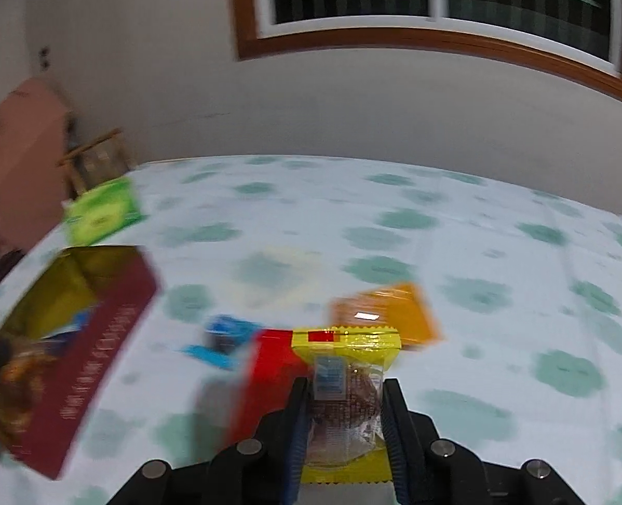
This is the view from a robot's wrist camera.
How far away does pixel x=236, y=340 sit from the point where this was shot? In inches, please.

8.9 inches.

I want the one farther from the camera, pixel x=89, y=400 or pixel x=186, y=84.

Pixel x=186, y=84.

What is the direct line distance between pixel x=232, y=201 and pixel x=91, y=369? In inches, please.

11.9 inches.

